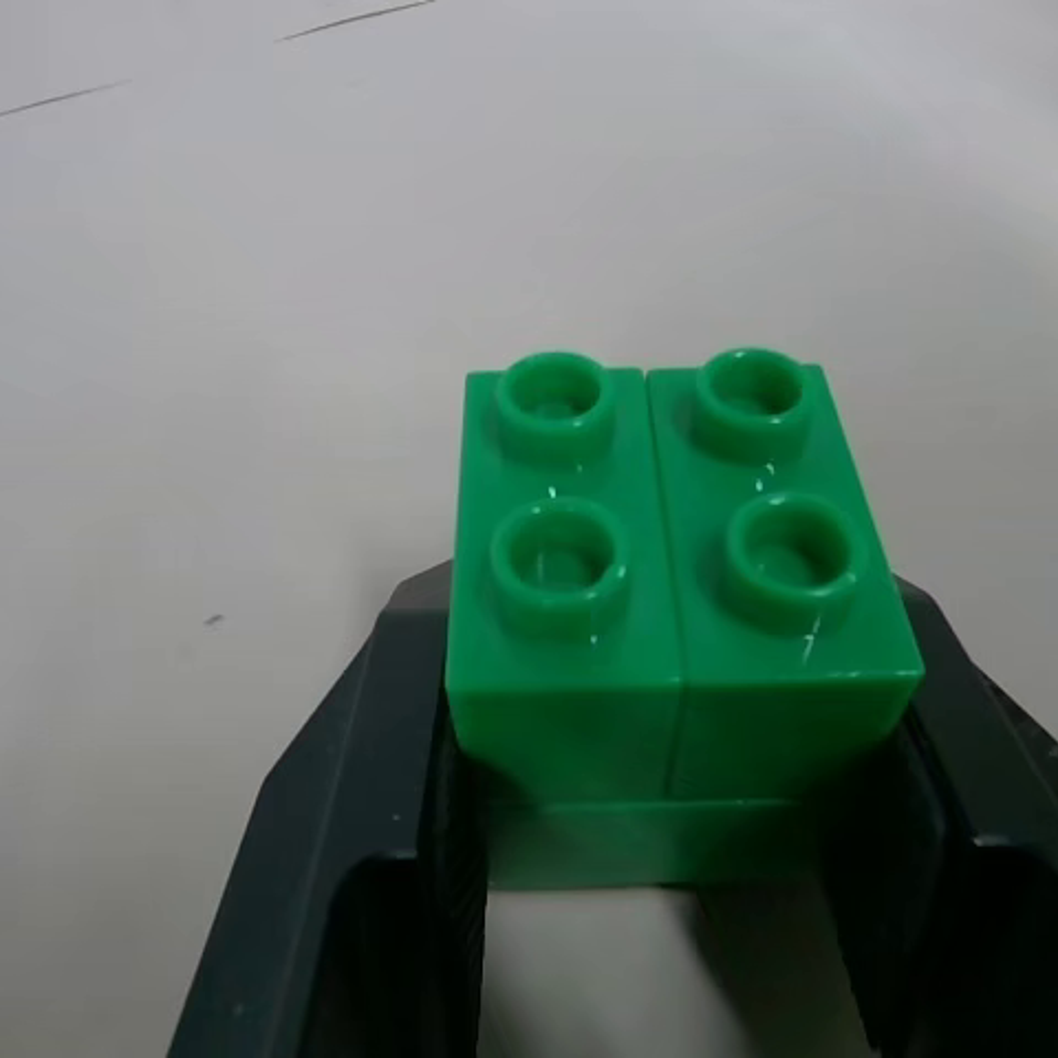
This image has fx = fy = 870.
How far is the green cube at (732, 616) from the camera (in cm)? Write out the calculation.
Physical size ≈ 3.3 cm
Edges: (449, 622), (907, 613)
Apparent size = √((907 - 449)² + (622 - 613)²) = 458 px
Distance = focal length · physical size / apparent size = 870 · 3.3 / 458 = 6.3 cm
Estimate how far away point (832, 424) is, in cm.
7.5
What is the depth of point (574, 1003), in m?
0.077
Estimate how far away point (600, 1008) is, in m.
0.076
